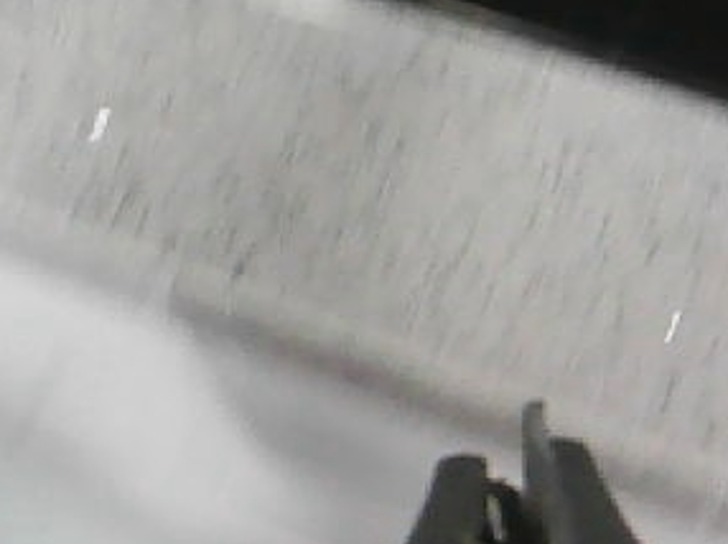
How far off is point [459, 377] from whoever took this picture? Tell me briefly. Looking through the camera, point [459, 377] is about 11.0 in away.
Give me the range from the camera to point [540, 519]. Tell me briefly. In camera coordinates, point [540, 519] has a depth of 3.9 in.
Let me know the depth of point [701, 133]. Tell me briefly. The range from the camera to point [701, 133] is 11.7 in.
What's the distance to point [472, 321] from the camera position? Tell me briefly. From where the picture was taken, point [472, 321] is about 11.2 in away.
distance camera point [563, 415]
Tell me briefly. The distance between the lens and point [563, 415] is 10.7 in.
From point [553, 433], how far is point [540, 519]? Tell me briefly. As the crow flies, point [553, 433] to point [540, 519] is 6.9 in.
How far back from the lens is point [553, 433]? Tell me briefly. In camera coordinates, point [553, 433] has a depth of 10.7 in.
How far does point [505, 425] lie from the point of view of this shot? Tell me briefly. The distance between the lens and point [505, 425] is 10.8 in.
